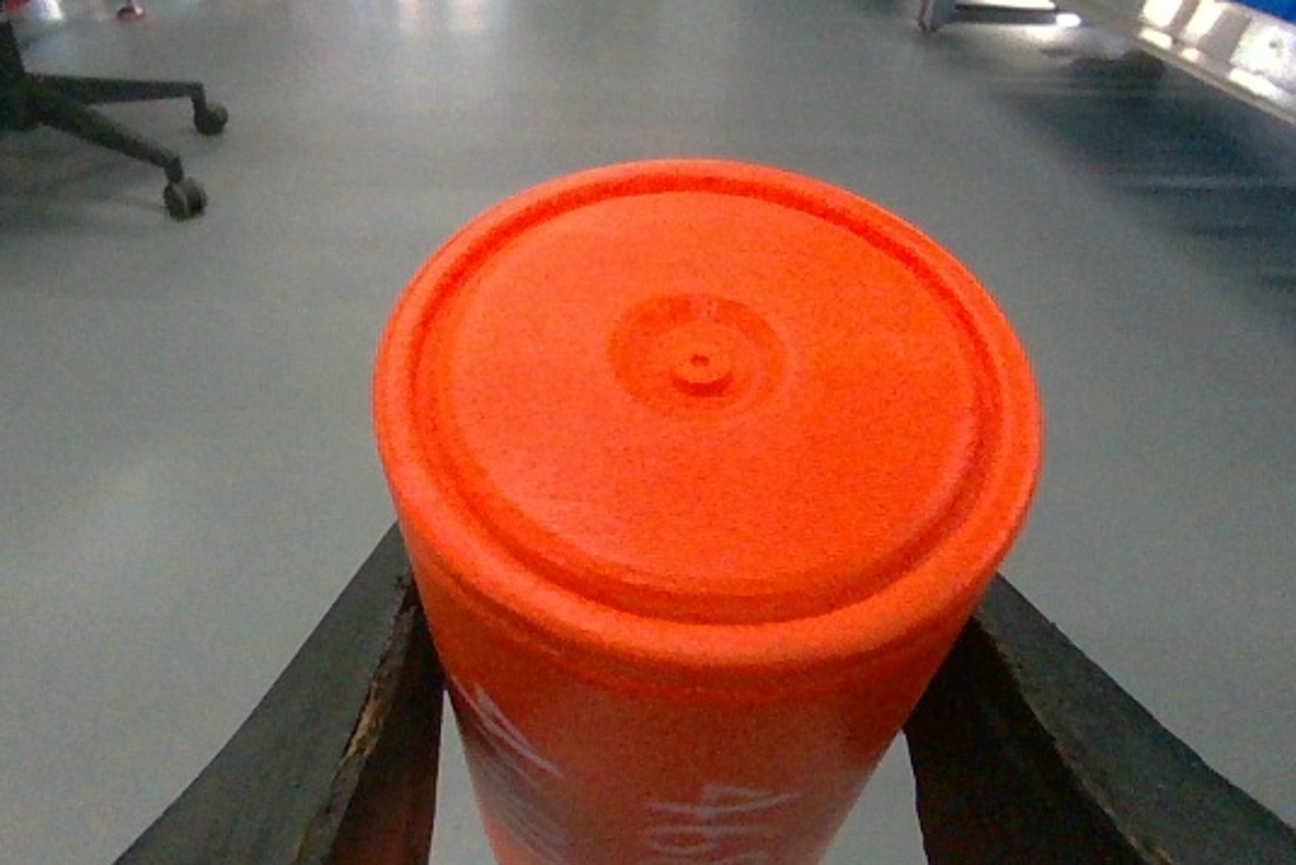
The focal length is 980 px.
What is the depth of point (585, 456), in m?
0.063
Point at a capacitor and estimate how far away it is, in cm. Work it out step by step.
Pixel: (708, 437)
Edges: (400, 526), (1021, 526)
Apparent span = 1021 - 400 = 621 px
True span: about 4.0 cm
Distance from the camera = focal length * true span / apparent span = 980 * 4.0 / 621 = 6.3 cm
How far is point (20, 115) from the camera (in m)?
1.530
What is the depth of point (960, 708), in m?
0.076
